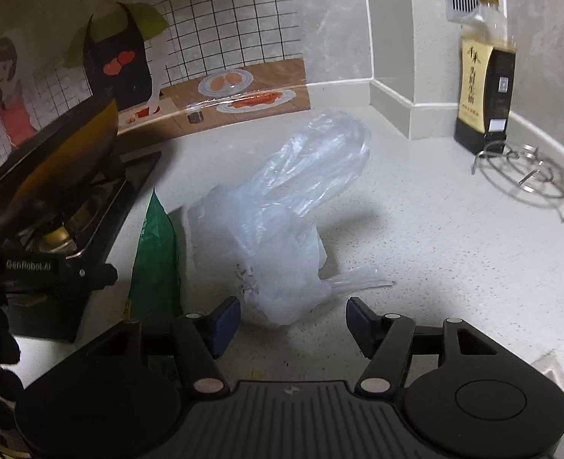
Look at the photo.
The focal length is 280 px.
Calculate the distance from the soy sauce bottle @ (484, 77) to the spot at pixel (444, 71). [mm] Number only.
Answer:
86
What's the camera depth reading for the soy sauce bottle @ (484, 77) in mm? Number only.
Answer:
280
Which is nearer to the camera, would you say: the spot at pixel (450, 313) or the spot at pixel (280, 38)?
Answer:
spot at pixel (450, 313)
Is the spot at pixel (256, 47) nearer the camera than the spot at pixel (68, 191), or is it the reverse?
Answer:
spot at pixel (68, 191)
